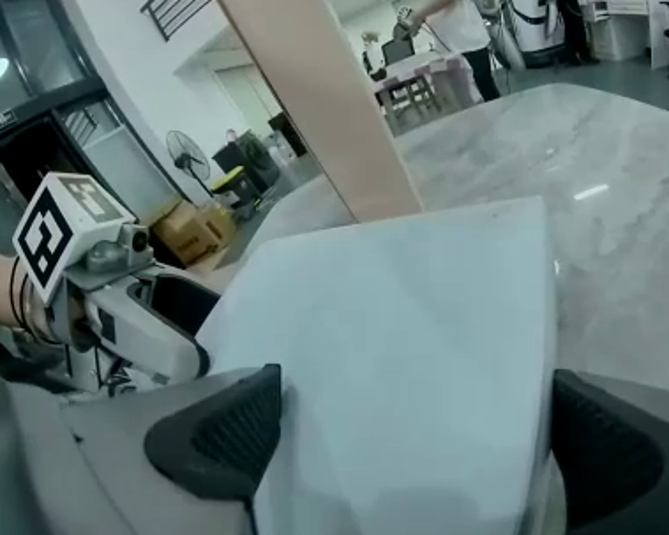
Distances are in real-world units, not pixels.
point (249, 27) distance from point (539, 369) - 224 mm
point (475, 156) vs point (659, 182) farther - point (475, 156)
point (170, 210) z distance from camera - 2863 mm
farthest of point (465, 352) and point (249, 27) - point (249, 27)
point (539, 369) depth value - 51 mm
sensor-to-point (518, 16) distance - 1859 mm
real distance point (170, 210) to point (518, 16) - 4644 mm
